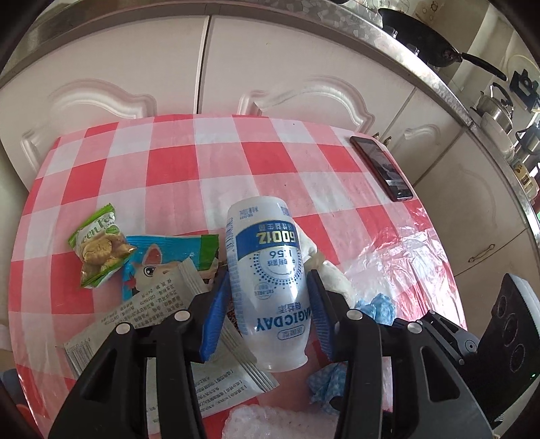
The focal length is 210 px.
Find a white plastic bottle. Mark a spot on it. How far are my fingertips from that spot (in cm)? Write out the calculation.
Where the fingertips would meet: at (271, 277), depth ≈ 13.1 cm
White plastic bottle: at (268, 280), depth ≈ 9.6 cm
Ahead = object depth - fingertip depth = 9.6 - 13.1 = -3.5 cm
Right of the fingertips ≈ -0.1 cm
Down from the fingertips ≈ -0.7 cm
Straight-line distance = √(ahead² + right² + down²) = √((-3.5)² + (-0.1)² + (-0.7)²) = 3.6 cm
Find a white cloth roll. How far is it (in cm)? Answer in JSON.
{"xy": [327, 270], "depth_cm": 13.7}
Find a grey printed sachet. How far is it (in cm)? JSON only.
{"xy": [203, 382], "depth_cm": 8.9}
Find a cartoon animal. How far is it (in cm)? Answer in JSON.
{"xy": [156, 270], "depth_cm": 12.5}
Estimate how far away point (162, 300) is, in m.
0.10
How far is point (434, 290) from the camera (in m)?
0.21
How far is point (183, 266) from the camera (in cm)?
11.9
